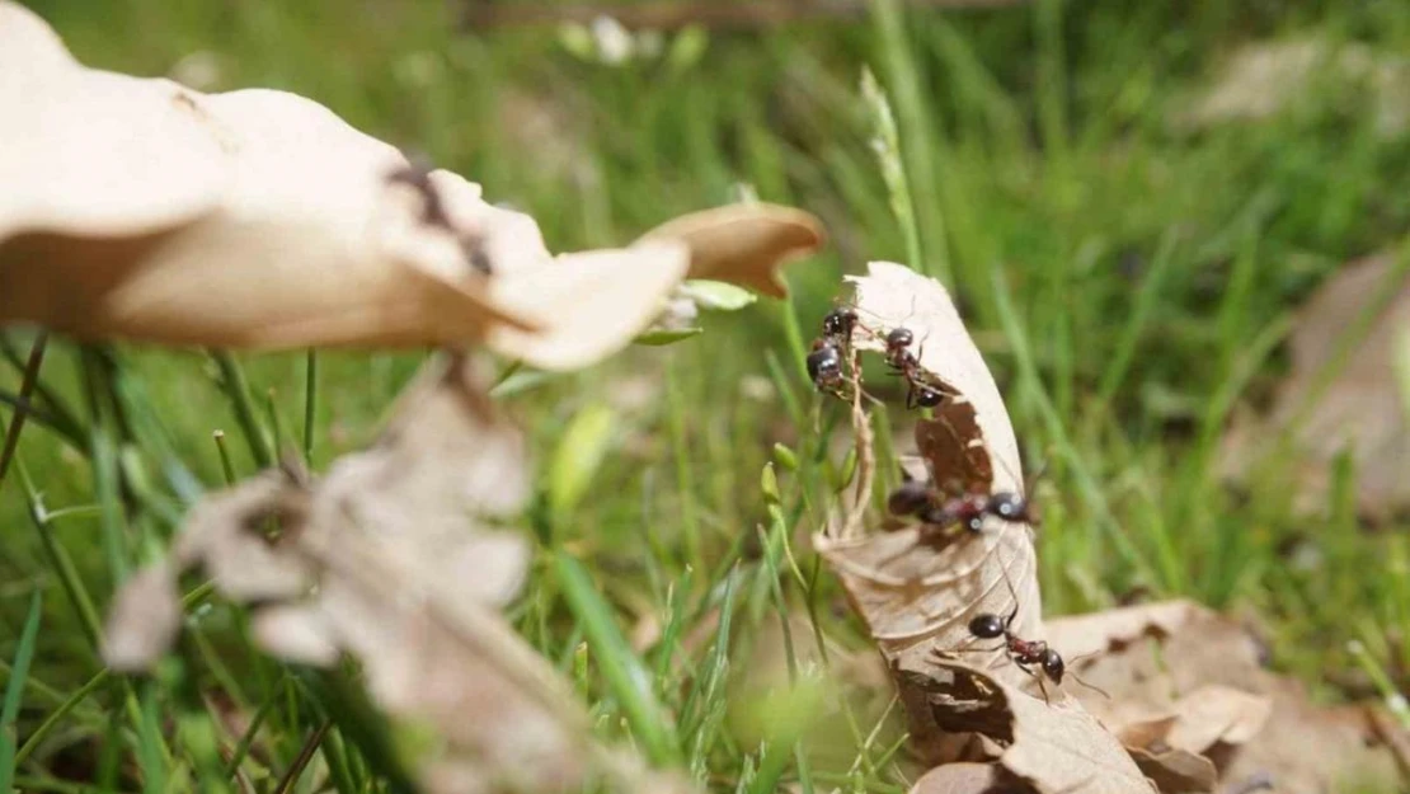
[request] closest to cam between the ant at (959, 507) and the grass blade at (617, 663)? Return JSON.
[reply] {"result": "grass blade"}
[request] From the black ant at (1024, 649), how far is the grass blade at (617, 663)? I need it in mm. Return JSON.
[reply] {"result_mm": 38}
[request] What distance separates the black ant at (1024, 649) from the camera? I need it in mm. Return JSON.
[reply] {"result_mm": 125}
